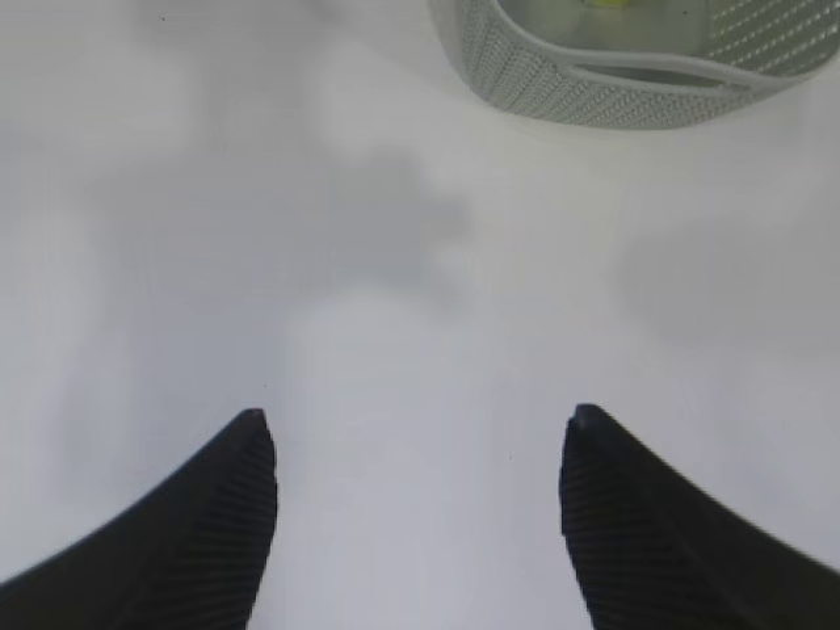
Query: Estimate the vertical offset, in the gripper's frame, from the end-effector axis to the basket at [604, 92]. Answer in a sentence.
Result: I'd say 1.5 in up.
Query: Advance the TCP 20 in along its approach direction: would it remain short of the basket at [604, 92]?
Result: no
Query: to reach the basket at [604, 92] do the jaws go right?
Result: yes
